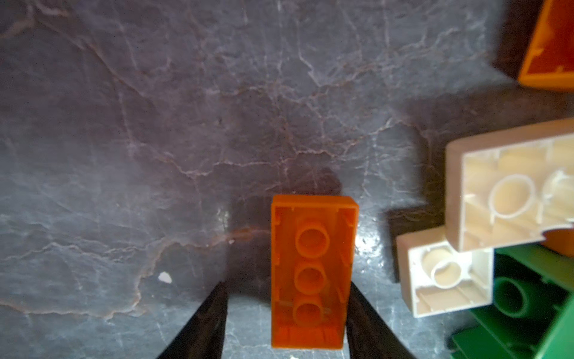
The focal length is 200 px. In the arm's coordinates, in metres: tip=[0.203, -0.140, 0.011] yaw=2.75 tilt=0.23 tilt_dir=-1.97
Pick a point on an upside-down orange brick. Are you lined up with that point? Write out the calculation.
Upside-down orange brick: pixel (311, 270)
Spot straight below the gripper: (284, 292)
Error right in the image: about 0.011 m
Error up in the image: about 0.018 m
Image right, in the arm's axes = (cos(yaw), sin(yaw)) = (cos(2.75), sin(2.75)) = (-0.924, 0.382)
Image up, in the arm's axes = (-sin(yaw), cos(yaw)) = (-0.382, -0.924)
Move = error right * image right + error up * image up = 0.011 * (-0.924, 0.382) + 0.018 * (-0.382, -0.924) = (-0.017, -0.012) m
Target = tip + move = (0.203, -0.140) + (-0.017, -0.012) = (0.186, -0.152) m
Length of the move = sqrt((-0.017)^2 + (-0.012)^2) = 0.021 m
Lined up (within 0.02 m)? 0.021 >= 0.02, so no
